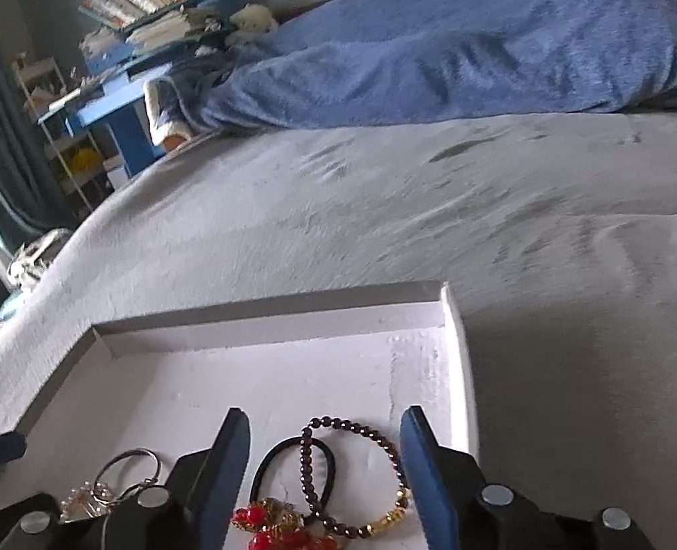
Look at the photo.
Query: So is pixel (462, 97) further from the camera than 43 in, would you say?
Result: No.
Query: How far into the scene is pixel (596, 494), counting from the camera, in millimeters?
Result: It's 137 mm away.
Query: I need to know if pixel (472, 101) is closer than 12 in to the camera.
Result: No.
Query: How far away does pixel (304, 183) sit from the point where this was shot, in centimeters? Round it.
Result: Looks like 55 cm.
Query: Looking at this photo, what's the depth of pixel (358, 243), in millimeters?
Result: Maybe 382 mm.
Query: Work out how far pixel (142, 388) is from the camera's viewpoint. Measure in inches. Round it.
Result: Depth: 11 in.
